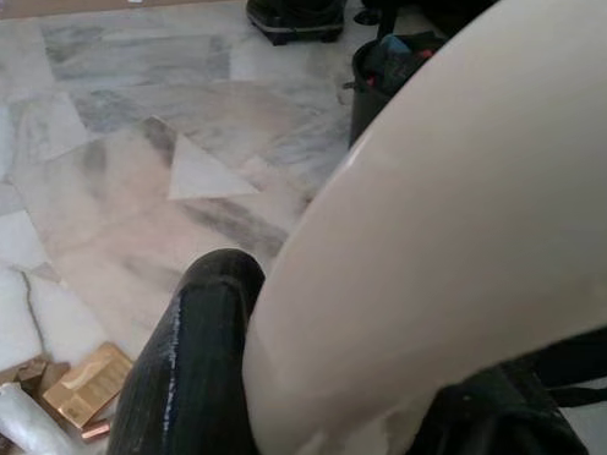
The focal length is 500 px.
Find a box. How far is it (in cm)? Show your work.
Pixel: (85, 390)
Opposite edges: (60, 413), (123, 354)
Size in pixels = √((123 − 60)² + (413 − 354)²) = 86 px
Physical size ≈ 13.7 cm
Depth = focal length × physical size / size in pixels = 500 × 13.7 / 86 = 79.7 cm
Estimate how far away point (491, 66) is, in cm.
6.8
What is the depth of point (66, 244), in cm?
104.9
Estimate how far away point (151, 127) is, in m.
1.31
